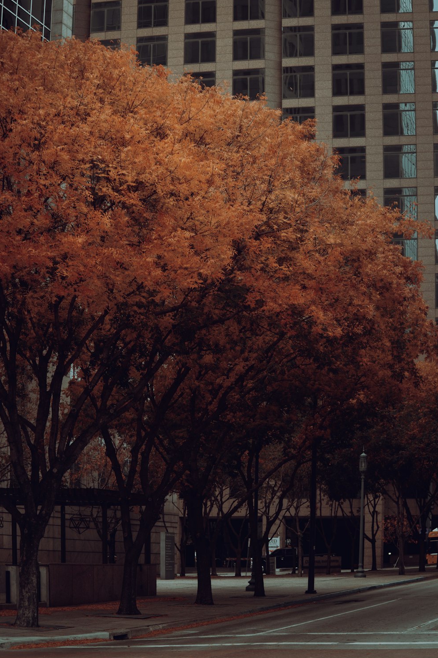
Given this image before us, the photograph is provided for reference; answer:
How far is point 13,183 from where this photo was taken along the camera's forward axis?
17.9 metres

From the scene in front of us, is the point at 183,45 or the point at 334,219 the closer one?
the point at 334,219

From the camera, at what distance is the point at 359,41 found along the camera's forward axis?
74066 mm

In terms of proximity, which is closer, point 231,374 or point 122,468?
point 231,374

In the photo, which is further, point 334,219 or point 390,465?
point 390,465

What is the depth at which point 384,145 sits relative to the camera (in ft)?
237

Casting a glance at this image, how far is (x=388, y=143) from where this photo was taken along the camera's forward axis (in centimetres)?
7231

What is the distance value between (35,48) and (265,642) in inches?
520

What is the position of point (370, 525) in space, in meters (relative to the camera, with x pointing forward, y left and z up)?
(69.61, -12.03, -15.70)

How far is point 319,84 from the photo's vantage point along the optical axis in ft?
242

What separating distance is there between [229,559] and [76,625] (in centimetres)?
4825

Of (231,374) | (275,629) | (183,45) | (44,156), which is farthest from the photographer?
(183,45)

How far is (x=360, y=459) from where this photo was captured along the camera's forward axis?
4512 cm

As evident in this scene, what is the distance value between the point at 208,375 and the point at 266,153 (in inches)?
342

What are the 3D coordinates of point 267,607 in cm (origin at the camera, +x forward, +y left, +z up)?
(2846, -157, -909)

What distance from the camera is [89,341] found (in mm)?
23409

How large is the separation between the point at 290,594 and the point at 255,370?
1342 cm

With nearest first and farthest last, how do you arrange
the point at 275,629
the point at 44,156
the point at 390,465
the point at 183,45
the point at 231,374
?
the point at 44,156
the point at 275,629
the point at 231,374
the point at 390,465
the point at 183,45

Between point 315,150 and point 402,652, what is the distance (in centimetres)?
1350

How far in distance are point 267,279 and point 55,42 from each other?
713 cm

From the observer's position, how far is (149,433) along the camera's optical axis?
25.1 meters

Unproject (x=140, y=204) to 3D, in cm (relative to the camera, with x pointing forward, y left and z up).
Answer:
(1727, 155, 246)

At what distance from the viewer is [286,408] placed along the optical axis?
29.0 m
